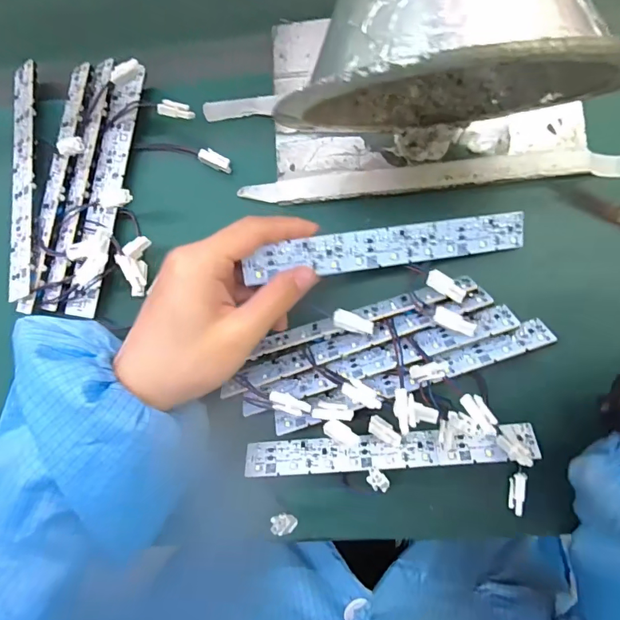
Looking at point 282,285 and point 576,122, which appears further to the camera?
point 576,122

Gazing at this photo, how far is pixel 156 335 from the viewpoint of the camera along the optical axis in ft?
0.807

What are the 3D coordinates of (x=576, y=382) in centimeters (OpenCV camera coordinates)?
(18.3, 5.0, 30.3)

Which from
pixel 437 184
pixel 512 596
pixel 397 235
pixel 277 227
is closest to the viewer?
pixel 277 227

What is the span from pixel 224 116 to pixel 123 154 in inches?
3.20

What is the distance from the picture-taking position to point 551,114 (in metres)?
0.315

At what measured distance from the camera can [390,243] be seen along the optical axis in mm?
291

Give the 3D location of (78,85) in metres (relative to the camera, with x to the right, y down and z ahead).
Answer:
(-0.176, -0.171, 0.353)

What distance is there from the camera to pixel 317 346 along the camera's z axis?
31.3 centimetres

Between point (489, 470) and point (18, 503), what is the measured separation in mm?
283

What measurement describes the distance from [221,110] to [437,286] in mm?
213

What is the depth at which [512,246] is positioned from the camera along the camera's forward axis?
310 mm

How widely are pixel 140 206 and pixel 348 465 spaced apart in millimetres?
244

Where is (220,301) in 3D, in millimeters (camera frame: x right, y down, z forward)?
(-49, -5, 253)

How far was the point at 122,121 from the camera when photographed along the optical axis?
13.78 inches

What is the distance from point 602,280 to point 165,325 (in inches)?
11.02

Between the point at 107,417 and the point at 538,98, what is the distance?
11.71 inches

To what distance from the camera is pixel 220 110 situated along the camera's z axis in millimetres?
352

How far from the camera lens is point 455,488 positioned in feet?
1.000

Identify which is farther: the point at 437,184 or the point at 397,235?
the point at 437,184

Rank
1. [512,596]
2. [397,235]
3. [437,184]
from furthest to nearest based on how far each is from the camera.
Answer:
1. [512,596]
2. [437,184]
3. [397,235]

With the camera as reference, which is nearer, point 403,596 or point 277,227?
point 277,227

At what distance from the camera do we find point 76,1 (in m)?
0.413
